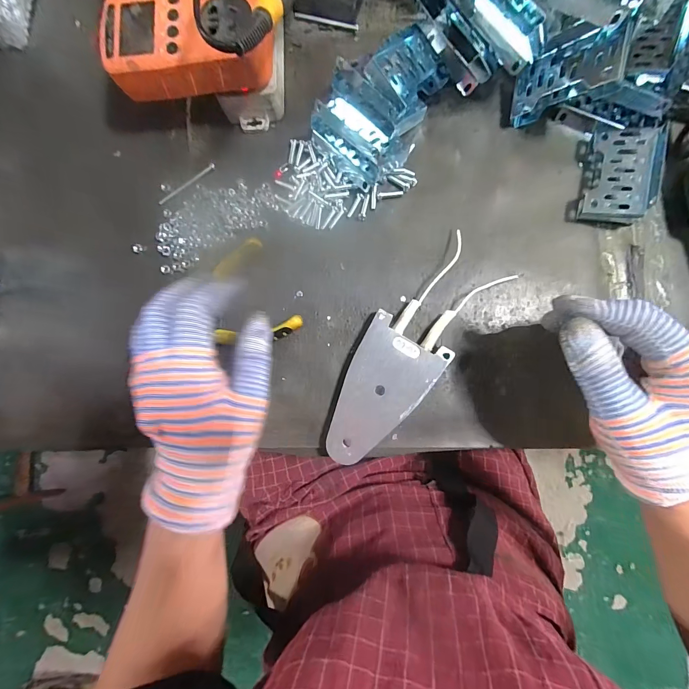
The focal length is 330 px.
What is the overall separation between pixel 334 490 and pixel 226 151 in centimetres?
37.9

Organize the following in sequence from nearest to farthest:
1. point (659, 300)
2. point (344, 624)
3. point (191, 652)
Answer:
point (344, 624) → point (191, 652) → point (659, 300)

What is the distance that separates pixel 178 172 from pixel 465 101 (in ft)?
0.919

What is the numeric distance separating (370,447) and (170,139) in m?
0.346

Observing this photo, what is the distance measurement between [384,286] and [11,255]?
1.197ft

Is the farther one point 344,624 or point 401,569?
point 401,569

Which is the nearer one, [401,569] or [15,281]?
[401,569]

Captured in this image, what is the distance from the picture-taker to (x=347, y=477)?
390 mm

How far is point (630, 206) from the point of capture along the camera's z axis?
0.881 feet

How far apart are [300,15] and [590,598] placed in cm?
143.6

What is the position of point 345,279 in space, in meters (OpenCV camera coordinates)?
(0.001, -0.059, 0.298)

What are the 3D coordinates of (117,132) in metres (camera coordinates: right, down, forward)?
(-0.238, -0.222, 0.345)

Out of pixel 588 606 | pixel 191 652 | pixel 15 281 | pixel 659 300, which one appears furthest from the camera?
pixel 588 606

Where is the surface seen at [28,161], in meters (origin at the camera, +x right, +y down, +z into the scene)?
(-0.323, -0.187, 0.337)

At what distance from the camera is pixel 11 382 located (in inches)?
12.50

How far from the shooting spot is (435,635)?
0.208 m

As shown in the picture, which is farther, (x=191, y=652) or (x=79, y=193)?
(x=79, y=193)

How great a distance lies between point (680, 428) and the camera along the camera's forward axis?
17.7 centimetres

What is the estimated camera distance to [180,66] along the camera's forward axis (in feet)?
0.829

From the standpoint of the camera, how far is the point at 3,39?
0.330 meters

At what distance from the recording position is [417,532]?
0.318m

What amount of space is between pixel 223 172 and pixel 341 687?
38.9 centimetres

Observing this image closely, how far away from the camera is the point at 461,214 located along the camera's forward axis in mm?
295
